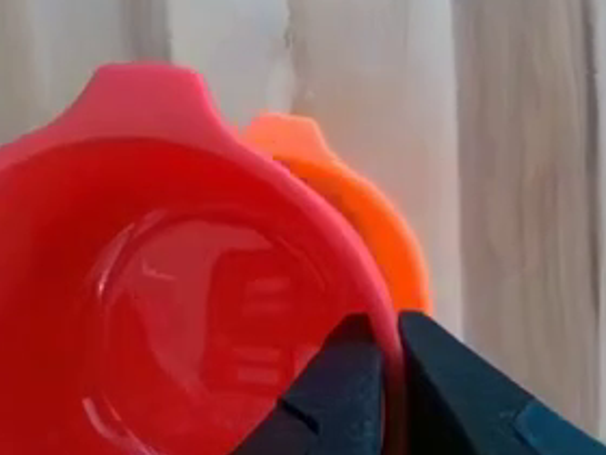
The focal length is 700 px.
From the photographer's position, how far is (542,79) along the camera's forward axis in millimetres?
216

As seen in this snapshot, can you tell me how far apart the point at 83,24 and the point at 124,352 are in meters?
0.128

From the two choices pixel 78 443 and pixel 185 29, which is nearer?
pixel 78 443

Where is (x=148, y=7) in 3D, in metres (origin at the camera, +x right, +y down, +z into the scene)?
(-0.048, -0.069, 0.221)

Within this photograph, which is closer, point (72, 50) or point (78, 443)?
point (78, 443)

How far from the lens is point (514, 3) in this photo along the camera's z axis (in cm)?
21.3

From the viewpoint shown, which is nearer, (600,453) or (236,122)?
(600,453)

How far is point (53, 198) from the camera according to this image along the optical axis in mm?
117

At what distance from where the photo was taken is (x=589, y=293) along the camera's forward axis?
0.741 ft

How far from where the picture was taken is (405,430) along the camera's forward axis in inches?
3.47

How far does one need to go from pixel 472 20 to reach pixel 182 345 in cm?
13.9

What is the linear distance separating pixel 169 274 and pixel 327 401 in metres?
0.068

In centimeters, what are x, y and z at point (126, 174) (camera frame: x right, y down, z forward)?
(-2.9, -0.9, 11.7)

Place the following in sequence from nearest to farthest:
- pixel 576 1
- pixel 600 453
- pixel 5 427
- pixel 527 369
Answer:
pixel 600 453 < pixel 5 427 < pixel 576 1 < pixel 527 369

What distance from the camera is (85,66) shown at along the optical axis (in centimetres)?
22.5

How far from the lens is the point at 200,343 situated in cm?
13.6

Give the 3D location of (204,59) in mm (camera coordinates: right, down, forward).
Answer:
(-31, -53, 222)

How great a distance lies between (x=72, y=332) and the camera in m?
0.133

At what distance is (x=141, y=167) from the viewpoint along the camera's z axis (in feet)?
0.376

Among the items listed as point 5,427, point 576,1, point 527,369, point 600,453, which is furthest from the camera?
point 527,369

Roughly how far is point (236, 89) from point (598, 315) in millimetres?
138

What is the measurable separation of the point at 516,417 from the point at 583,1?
0.583ft
